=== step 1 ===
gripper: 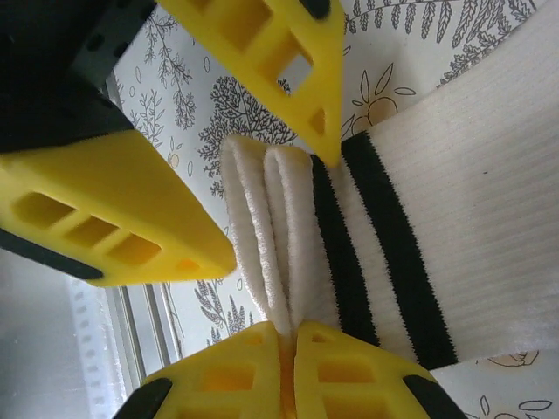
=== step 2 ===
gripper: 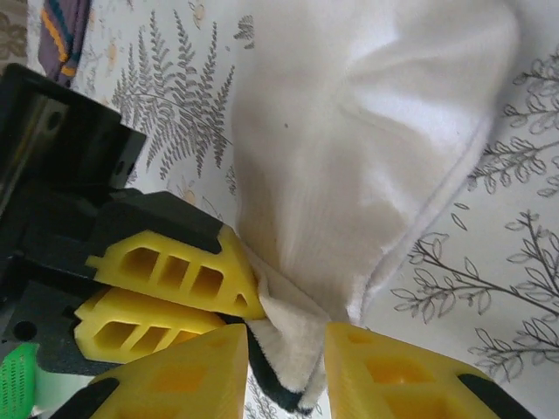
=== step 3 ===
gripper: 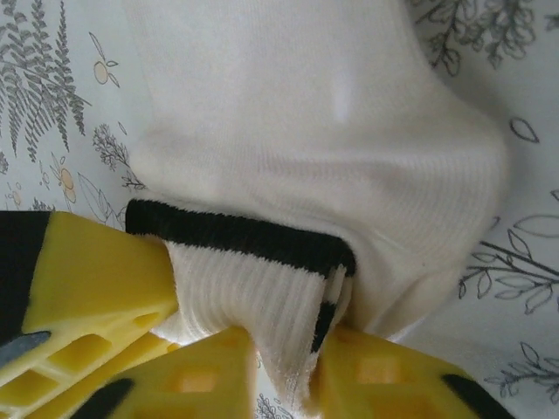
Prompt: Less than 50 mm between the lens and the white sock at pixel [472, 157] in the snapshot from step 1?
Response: no

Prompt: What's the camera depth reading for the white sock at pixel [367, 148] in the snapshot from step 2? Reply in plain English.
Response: It's roughly 112 mm from the lens.

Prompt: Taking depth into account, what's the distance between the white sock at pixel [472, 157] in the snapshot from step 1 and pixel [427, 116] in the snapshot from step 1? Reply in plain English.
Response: Around 18 mm.

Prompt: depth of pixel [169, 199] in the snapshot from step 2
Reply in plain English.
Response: The camera is 129 mm from pixel [169, 199] in the snapshot from step 2.

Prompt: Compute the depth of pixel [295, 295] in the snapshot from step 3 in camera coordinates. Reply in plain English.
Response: I'd say 75 mm.

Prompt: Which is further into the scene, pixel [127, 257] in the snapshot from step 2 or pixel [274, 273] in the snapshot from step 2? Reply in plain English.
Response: It would be pixel [274, 273] in the snapshot from step 2.

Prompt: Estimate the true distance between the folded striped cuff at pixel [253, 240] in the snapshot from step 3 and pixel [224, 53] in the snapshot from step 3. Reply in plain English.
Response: 48 mm

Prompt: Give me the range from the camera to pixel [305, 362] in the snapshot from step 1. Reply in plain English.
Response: 68 mm or so.

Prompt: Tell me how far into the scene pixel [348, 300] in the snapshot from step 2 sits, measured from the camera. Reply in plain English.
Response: It's roughly 119 mm from the lens.

